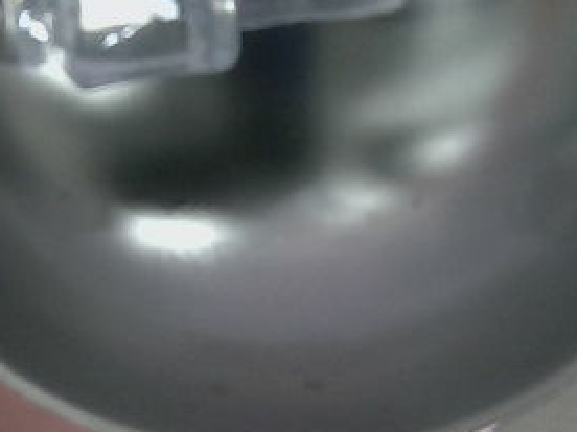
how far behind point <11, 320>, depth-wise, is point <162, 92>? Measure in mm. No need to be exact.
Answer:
22
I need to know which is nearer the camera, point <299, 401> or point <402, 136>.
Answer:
point <299, 401>
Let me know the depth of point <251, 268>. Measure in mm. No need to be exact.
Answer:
119
